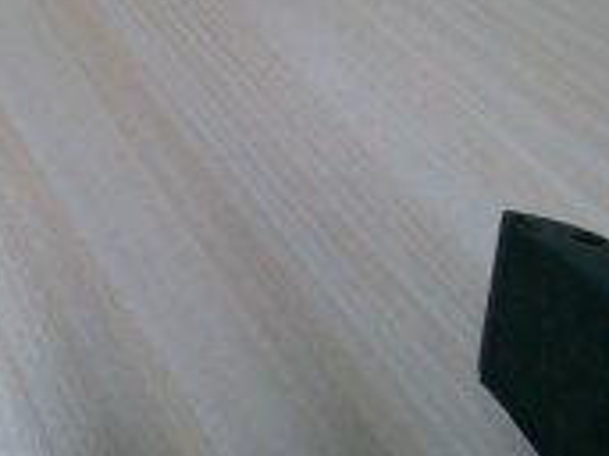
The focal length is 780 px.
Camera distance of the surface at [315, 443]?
~129 mm

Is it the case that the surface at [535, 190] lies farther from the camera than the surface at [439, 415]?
Yes

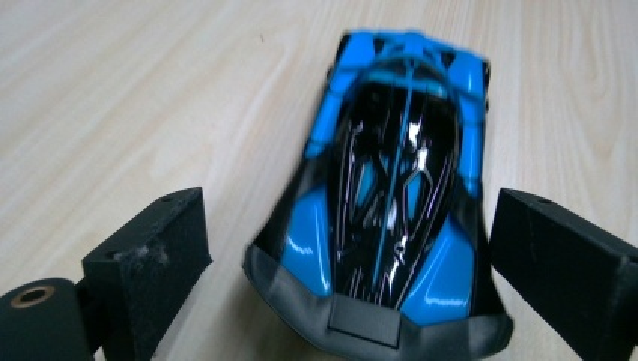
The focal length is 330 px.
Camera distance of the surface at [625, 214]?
~129 mm

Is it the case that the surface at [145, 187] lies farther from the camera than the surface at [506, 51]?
No

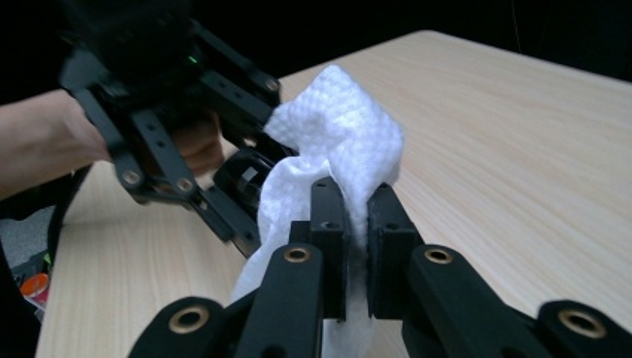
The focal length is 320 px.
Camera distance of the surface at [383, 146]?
~94 mm

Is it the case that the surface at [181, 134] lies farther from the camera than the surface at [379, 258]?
Yes

